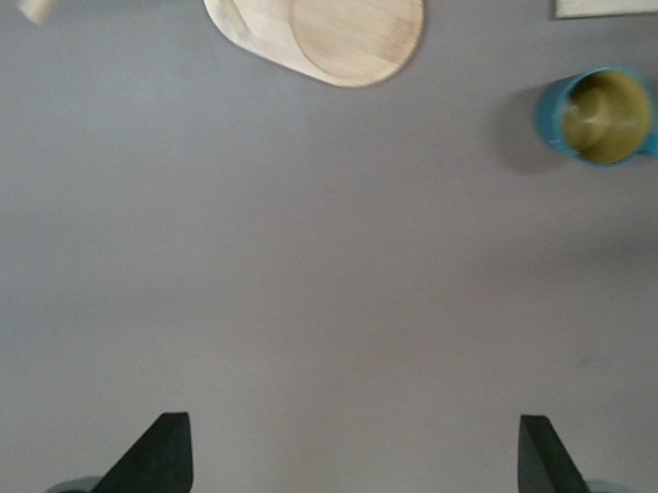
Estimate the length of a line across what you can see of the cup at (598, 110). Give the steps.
True size ≈ 9.1 cm
Endpoints: (590, 71), (609, 165)
Apparent size = √((609 − 590)² + (165 − 71)²) = 96 px
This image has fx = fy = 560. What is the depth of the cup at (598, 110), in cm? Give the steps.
Distance from the camera = focal length × true size ÷ apparent size = 560 × 9.1 ÷ 96 = 53.1 cm
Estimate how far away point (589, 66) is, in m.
0.55
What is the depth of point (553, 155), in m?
0.57
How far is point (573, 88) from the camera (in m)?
0.54
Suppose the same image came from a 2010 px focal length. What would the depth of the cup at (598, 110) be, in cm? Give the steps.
Distance from the camera = focal length × true size ÷ apparent size = 2010 × 9.1 ÷ 96 = 190.5 cm
